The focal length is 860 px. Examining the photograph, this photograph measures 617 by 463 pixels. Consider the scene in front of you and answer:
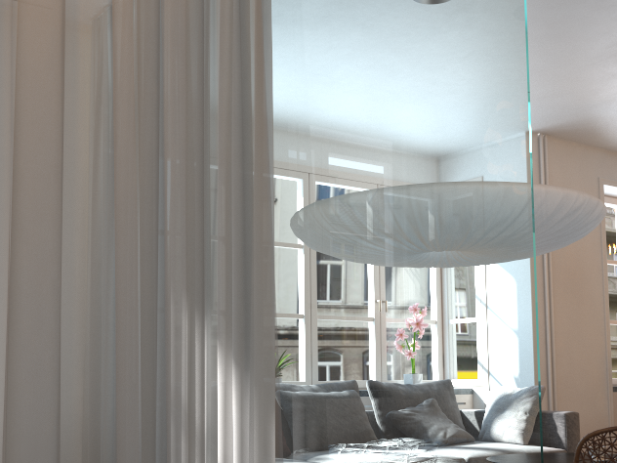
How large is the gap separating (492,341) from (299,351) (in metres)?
0.90

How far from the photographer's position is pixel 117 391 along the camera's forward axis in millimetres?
1497

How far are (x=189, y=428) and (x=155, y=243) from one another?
34 centimetres

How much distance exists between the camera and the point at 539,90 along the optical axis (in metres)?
5.88

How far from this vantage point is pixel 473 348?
237 cm

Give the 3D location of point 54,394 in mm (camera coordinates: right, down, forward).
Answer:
(-424, 270, 1413)

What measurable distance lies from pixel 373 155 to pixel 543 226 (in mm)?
1189

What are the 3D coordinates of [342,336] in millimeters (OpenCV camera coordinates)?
(112, 348, 2846)

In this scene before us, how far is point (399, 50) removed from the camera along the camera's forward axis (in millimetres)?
2751

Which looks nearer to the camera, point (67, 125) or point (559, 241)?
point (67, 125)

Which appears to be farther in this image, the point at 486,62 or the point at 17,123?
the point at 486,62

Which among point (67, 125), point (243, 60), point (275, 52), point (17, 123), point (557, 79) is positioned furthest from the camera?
point (557, 79)

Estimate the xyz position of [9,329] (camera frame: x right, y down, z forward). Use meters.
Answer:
(-0.50, 0.16, 1.42)

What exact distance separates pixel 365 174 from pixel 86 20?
136 centimetres

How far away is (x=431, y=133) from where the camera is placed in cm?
260

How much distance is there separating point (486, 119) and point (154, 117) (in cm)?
113

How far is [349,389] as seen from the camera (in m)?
2.79

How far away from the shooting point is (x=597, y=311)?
704cm

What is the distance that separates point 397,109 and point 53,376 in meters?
1.61

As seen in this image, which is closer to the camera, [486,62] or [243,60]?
[243,60]

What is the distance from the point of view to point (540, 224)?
364 centimetres

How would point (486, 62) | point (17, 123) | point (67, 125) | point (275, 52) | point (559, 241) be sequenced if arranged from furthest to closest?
point (559, 241), point (275, 52), point (486, 62), point (67, 125), point (17, 123)

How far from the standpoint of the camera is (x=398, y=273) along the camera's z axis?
2651 millimetres
